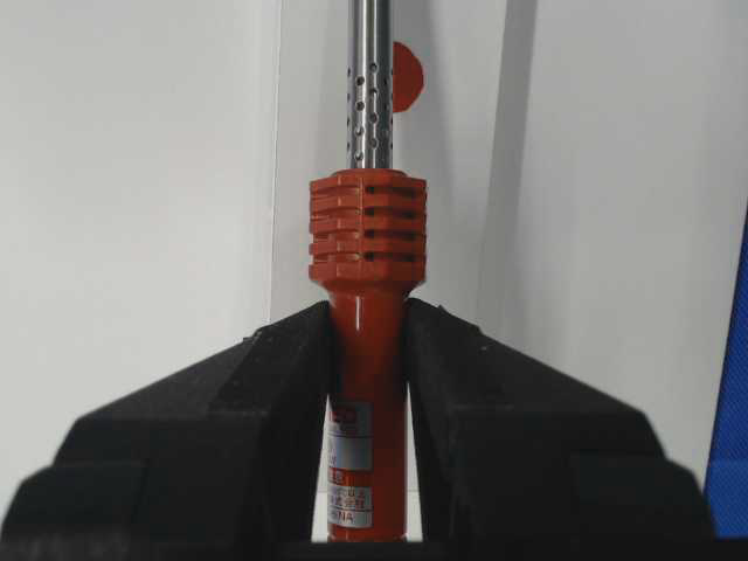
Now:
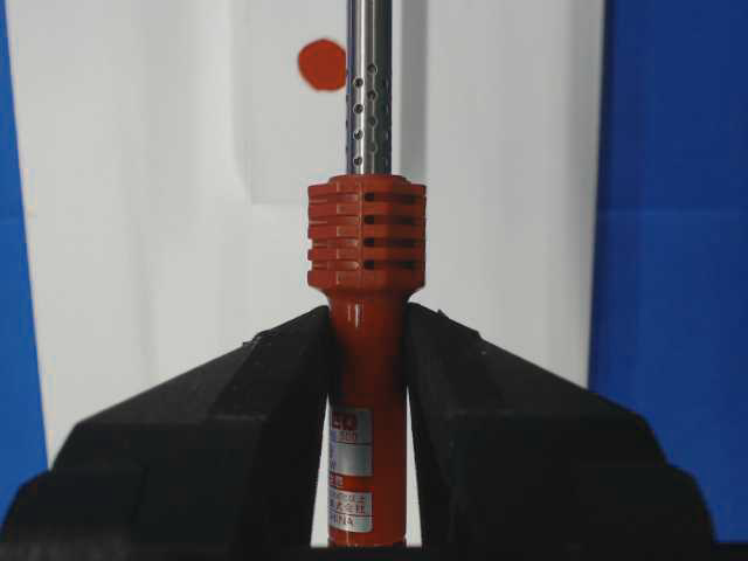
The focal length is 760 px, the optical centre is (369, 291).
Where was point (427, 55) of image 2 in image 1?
[501, 272]
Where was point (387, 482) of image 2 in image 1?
moved
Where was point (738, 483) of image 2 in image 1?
out of view
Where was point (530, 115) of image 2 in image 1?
[630, 350]
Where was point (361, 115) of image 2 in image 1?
moved
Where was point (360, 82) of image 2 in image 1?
moved
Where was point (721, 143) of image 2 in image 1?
out of view
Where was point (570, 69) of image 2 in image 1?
[688, 294]
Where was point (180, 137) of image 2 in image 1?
[173, 363]
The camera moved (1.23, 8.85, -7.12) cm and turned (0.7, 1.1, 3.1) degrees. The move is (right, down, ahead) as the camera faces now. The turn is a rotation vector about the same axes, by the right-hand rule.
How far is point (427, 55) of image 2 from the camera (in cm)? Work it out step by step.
Same point in image 1: (501, 272)
Lens distortion: small
With the camera's turn undone = (501, 272) rotated by (-0.7, -1.1, -3.1) degrees = (485, 275)
Parallax in y = 275 - 55 = 220 px
Pixels from centre = 275 - 291 = -16 px
Depth = (focal length * move down - pixels from centre * move ahead) / parallax = (760 * 8.85 - (-16) * (-7.12)) / 220 = (6726 - 113.92) / 220 = 6612.08 / 220 = 30.1 cm
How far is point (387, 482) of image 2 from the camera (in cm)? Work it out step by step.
Same point in image 1: it moved, so can't triangulate
Estimated depth: about 15.2 cm
